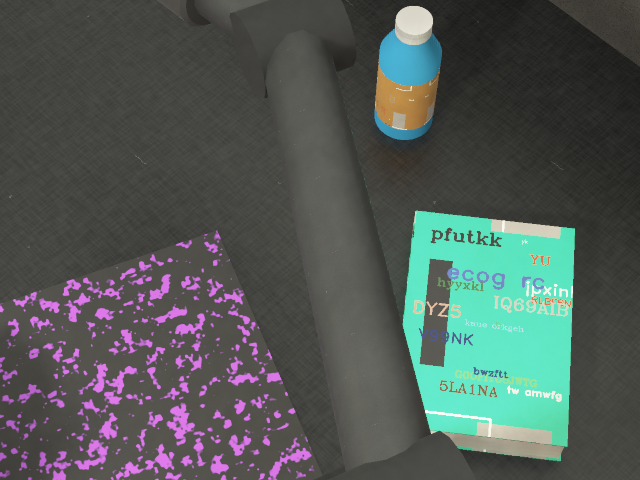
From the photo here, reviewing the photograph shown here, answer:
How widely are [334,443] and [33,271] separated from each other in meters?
0.29

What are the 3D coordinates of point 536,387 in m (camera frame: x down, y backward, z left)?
(0.113, -1.027, -0.165)

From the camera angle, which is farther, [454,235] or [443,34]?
[443,34]

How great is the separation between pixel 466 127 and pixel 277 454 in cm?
34.7

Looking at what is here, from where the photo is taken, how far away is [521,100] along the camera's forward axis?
3.946ft

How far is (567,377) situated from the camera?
1032 millimetres

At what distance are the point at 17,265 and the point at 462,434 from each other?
39.0 centimetres

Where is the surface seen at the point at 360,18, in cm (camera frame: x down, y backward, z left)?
(-20.5, -124.8, -3.8)

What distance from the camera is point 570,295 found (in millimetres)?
1068

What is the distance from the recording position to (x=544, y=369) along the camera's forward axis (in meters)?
1.03

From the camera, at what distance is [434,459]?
634mm

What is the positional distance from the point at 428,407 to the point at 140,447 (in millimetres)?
222

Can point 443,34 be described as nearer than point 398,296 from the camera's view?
No

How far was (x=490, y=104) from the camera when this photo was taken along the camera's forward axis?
3.937ft

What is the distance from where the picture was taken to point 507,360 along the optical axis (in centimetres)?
103.9

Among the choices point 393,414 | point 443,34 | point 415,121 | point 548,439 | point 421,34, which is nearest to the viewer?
point 393,414

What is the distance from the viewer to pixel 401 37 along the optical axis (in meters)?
1.08

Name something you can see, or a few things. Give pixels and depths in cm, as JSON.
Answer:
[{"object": "book", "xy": [492, 331], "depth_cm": 105.1}]
